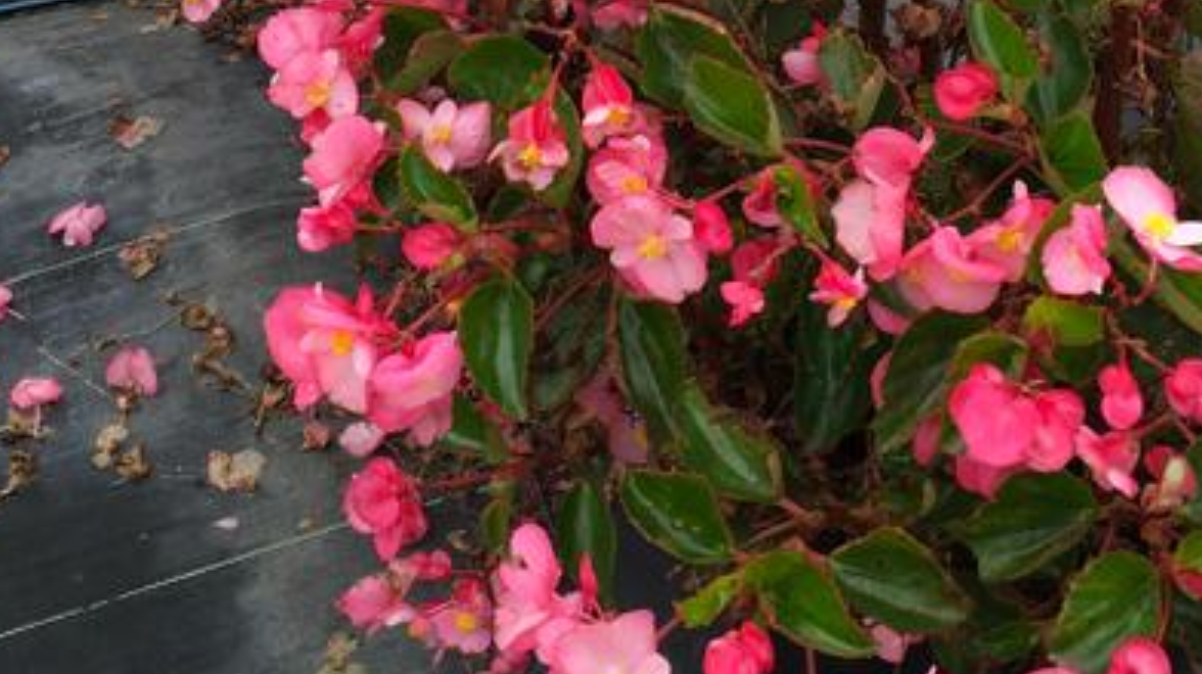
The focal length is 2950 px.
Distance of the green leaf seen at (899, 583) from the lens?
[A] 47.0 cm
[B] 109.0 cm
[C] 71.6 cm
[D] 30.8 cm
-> B
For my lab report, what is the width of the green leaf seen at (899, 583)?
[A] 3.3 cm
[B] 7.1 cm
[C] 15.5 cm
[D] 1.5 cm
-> A
